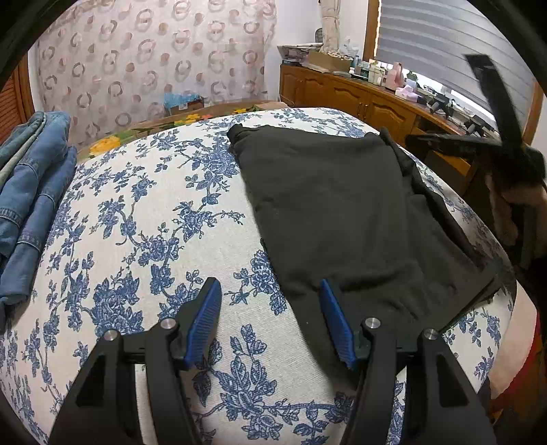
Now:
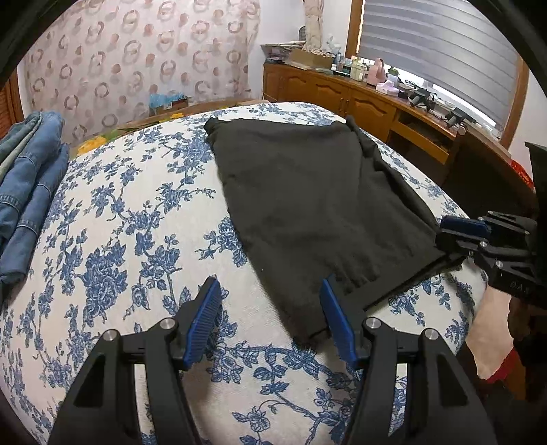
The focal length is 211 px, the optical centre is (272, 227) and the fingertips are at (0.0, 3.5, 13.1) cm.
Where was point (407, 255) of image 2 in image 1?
[451, 293]
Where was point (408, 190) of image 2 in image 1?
[450, 218]
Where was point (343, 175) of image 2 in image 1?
[386, 200]
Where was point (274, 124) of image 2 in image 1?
[304, 133]
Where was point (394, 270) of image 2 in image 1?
[438, 311]
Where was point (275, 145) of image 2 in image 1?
[309, 159]
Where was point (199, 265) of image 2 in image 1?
[229, 312]
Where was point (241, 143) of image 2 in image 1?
[271, 156]
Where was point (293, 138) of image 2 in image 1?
[327, 151]
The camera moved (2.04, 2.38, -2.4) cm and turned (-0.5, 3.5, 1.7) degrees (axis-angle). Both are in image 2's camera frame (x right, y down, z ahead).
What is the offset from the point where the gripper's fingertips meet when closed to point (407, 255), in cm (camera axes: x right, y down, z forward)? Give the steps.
In image 1: (451, 293)
Lens distortion: too large to triangulate
Depth by eye ~ 14.6 cm
Right of the camera ~ 11.1 cm
Down from the camera ~ 2.3 cm
From the fingertips = (right, down, depth) - fingertips = (11.1, 2.3, 14.6) - (0.0, 3.5, 13.1) = (11.1, -1.2, 1.5) cm
Would closing now pinch that exact spot? no
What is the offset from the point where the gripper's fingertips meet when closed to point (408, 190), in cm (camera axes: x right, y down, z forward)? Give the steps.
In image 1: (450, 218)
Lens distortion: too large to triangulate
Depth by eye ~ 18.7 cm
Right of the camera ~ 14.5 cm
Down from the camera ~ -3.9 cm
From the fingertips = (right, down, depth) - fingertips = (14.5, -3.9, 18.7) - (0.0, 3.5, 13.1) = (14.5, -7.4, 5.6) cm
Would closing now pinch that exact spot? no
